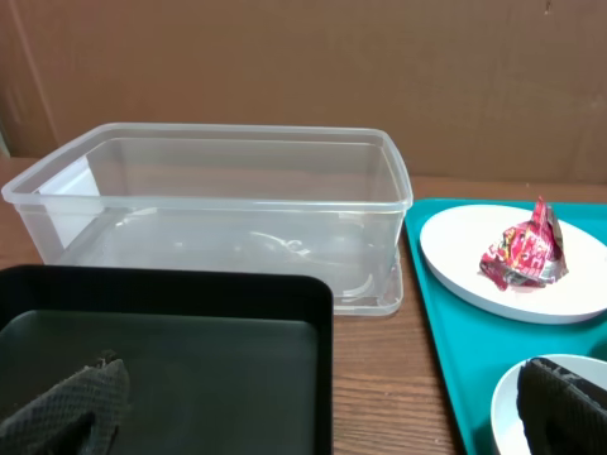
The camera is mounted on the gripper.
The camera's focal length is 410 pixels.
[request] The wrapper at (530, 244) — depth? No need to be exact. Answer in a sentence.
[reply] The wrapper at (530, 244) appears at a camera distance of 352 mm.
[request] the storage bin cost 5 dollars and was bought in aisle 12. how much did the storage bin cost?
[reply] the storage bin cost 5 dollars.
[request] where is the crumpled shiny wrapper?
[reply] the wrapper is on a white plate.
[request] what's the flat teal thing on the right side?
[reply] a teal tray
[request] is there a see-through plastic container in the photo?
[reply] yes, there is
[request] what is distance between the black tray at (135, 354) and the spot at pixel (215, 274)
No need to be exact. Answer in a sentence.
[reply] The straight-line distance between the black tray at (135, 354) and the spot at pixel (215, 274) is 81 mm.
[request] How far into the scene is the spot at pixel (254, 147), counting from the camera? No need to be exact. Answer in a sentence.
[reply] The camera is separated from the spot at pixel (254, 147) by 458 mm.
